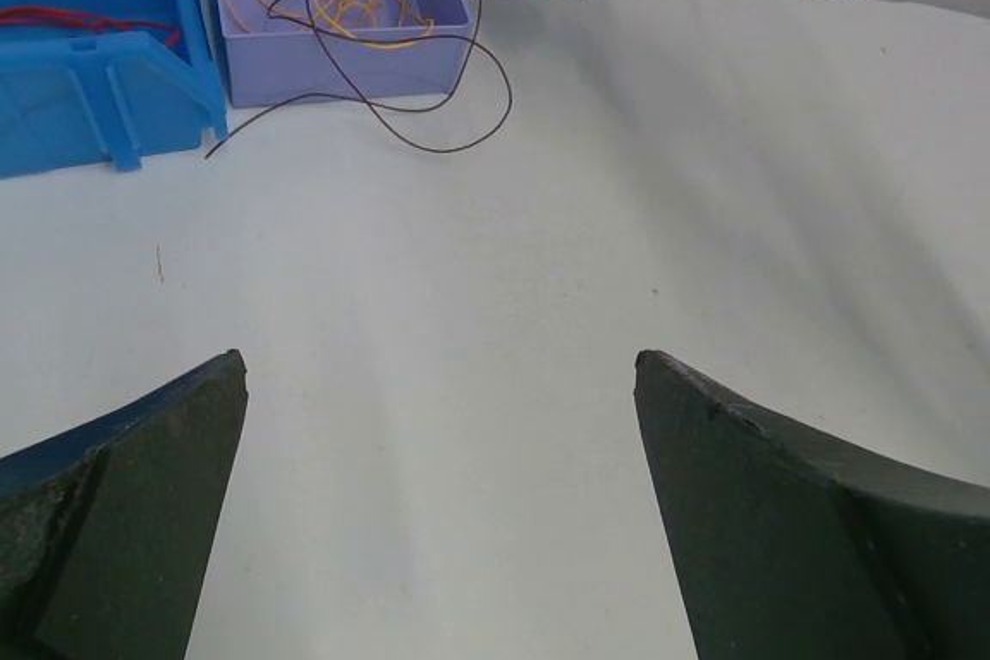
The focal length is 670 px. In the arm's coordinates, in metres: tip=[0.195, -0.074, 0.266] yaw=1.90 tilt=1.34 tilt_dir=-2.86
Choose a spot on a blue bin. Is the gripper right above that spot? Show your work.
Blue bin: pixel (6, 102)
Where the gripper would land: (357, 514)
Offset right in the image ≈ -0.206 m
Offset up in the image ≈ 0.197 m
Image right, in the arm's axes = (cos(yaw), sin(yaw)) = (cos(1.90), sin(1.90)) = (-0.323, 0.946)
Image up, in the arm's axes = (-sin(yaw), cos(yaw)) = (-0.946, -0.323)
Move = offset right × image right + offset up × image up = -0.206 × (-0.323, 0.946) + 0.197 × (-0.946, -0.323) = (-0.120, -0.259) m
New position = tip + move = (0.195, -0.074) + (-0.120, -0.259) = (0.075, -0.333) m
Length of the move = √((-0.120)² + (-0.259)²) = 0.285 m
Lined up (within 0.02 m)? 0.285 ≥ 0.02, so no
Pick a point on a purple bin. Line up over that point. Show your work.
Purple bin: pixel (277, 62)
Where the gripper would land: (357, 514)
Offset right in the image ≈ -0.072 m
Offset up in the image ≈ 0.278 m
Image right, in the arm's axes = (cos(yaw), sin(yaw)) = (cos(1.90), sin(1.90)) = (-0.323, 0.946)
Image up, in the arm's axes = (-sin(yaw), cos(yaw)) = (-0.946, -0.323)
Move = offset right × image right + offset up × image up = -0.072 × (-0.323, 0.946) + 0.278 × (-0.946, -0.323) = (-0.240, -0.158) m
New position = tip + move = (0.195, -0.074) + (-0.240, -0.158) = (-0.045, -0.232) m
Length of the move = √((-0.240)² + (-0.158)²) = 0.287 m
Lined up to begin with (within 0.02 m)? 0.287 ≥ 0.02, so no
